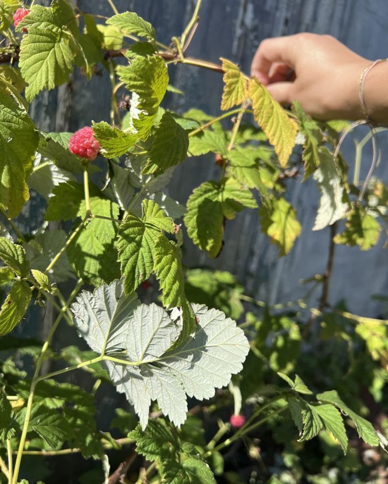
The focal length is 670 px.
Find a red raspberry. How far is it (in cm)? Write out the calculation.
Position in the image: (84, 143)
Edge pixels: (78, 129), (92, 159)
Span in the image = sqrt((92 - 78)^2 + (159 - 129)^2) = 33 px
Real span ≈ 2.1 cm
Distance = focal length * real span / span in the image = 670 * 2.1 / 33 = 42.6 cm
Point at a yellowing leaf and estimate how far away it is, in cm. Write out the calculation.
Position in the image: (273, 120)
Edge pixels: (251, 78), (289, 156)
Span in the image = sqrt((289 - 251)^2 + (156 - 78)^2) = 87 px
Real span ≈ 6.1 cm
Distance = focal length * real span / span in the image = 670 * 6.1 / 87 = 47.0 cm
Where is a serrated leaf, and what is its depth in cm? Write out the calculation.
Position in the image: (172, 363)
Edge pixels: (75, 322), (230, 376)
Span in the image = sqrt((230 - 75)^2 + (376 - 322)^2) = 164 px
Real span ≈ 10.0 cm
Distance = focal length * real span / span in the image = 670 * 10.0 / 164 = 40.9 cm
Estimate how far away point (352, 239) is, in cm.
63.1
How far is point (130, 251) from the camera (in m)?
0.388
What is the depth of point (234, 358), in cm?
40.6
